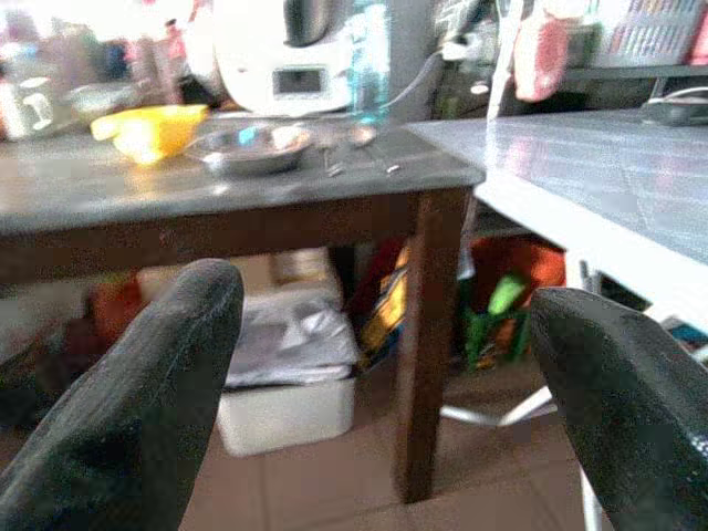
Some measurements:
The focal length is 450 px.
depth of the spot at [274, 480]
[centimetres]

It's roughly 98.9 centimetres from the lens.

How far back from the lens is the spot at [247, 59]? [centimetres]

I'd estimate 85.9 centimetres.

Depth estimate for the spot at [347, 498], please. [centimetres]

94.7 centimetres or so.

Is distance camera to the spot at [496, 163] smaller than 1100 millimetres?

yes

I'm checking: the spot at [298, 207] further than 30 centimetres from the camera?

yes

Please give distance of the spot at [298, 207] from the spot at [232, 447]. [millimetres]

About 730 millimetres apart.

